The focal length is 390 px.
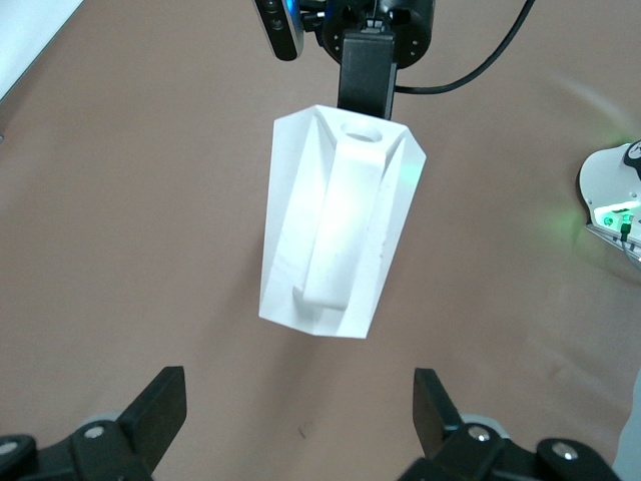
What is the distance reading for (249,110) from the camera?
2.207 feet

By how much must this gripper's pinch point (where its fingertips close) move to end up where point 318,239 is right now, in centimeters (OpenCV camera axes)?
(0.8, -6.5, 3.0)

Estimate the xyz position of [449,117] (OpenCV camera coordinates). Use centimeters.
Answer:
(23.6, -23.9, 72.7)

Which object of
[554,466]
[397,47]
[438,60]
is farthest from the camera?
[438,60]

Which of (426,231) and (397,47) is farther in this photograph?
(426,231)

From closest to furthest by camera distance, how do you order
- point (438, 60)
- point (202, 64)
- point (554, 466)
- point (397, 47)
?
1. point (554, 466)
2. point (397, 47)
3. point (202, 64)
4. point (438, 60)

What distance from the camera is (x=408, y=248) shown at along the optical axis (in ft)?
2.223

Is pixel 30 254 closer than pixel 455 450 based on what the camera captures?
No

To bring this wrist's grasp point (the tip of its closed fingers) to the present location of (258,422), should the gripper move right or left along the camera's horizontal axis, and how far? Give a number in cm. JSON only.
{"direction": "left", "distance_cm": 9.1}

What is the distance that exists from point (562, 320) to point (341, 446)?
17.94 inches

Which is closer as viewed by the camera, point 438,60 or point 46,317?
point 46,317

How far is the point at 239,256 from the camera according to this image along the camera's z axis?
0.635 metres

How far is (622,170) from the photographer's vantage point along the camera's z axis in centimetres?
73.6

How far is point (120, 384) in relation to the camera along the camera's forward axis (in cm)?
58.3

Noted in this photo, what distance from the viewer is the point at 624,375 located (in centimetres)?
70.5

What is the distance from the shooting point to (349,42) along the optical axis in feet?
0.859

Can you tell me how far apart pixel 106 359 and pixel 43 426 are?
4.80 inches

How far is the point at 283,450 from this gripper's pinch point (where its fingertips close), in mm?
512

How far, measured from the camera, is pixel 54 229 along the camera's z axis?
0.600 meters

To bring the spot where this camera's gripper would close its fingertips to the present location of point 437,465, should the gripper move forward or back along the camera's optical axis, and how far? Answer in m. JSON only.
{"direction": "back", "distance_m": 0.078}

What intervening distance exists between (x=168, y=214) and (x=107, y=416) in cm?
31.7

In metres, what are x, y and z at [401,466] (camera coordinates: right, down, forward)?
(0.126, 0.360, 0.626)

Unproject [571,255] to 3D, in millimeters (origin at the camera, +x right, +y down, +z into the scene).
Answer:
(466, 19, 724)

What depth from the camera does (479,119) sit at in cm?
73.6

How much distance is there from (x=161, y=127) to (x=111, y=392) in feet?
1.398

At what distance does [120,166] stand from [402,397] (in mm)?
596

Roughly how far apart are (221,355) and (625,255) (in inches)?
30.28
